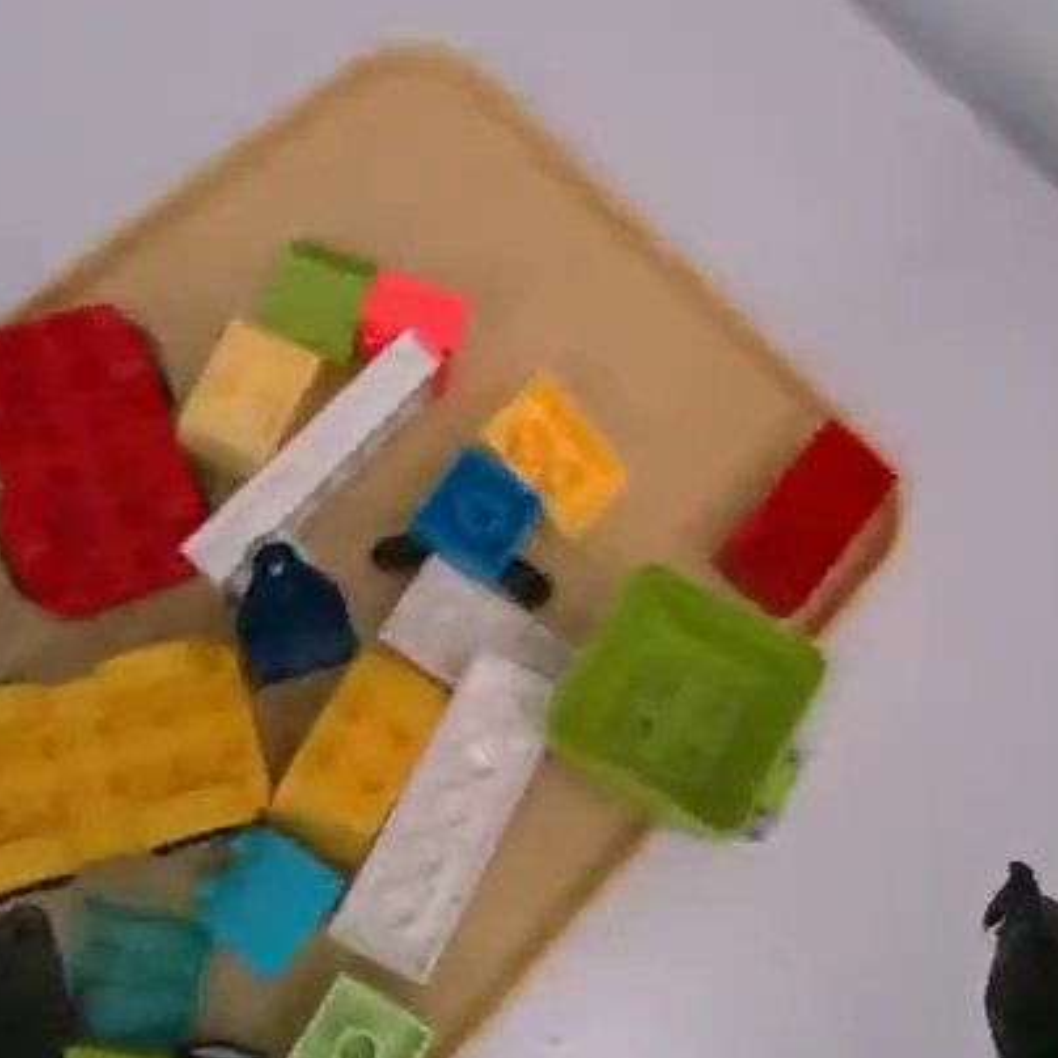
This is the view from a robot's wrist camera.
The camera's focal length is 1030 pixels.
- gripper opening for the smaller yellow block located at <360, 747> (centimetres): 3.2
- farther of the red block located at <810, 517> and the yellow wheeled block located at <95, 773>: red block
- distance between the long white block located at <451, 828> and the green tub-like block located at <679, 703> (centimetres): 7.9
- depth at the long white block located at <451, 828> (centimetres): 30.6
